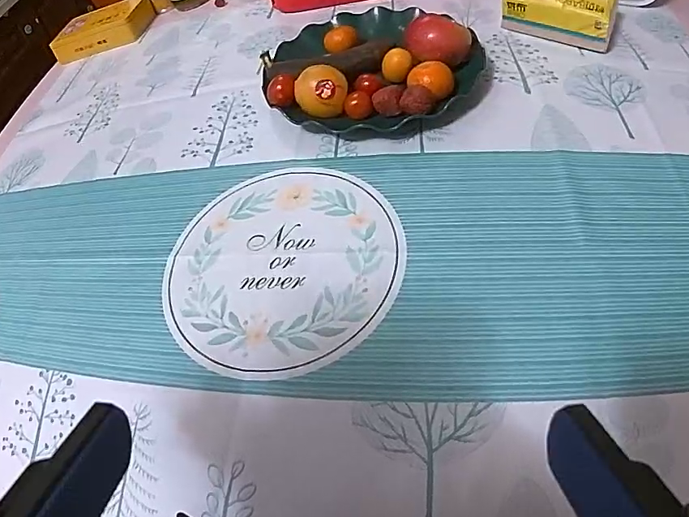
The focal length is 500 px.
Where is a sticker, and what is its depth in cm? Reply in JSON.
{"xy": [289, 269], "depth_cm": 39.5}
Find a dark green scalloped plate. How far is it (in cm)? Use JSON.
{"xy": [379, 23], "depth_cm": 56.8}
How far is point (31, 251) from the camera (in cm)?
47.8
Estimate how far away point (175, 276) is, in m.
0.41
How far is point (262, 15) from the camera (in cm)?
68.1
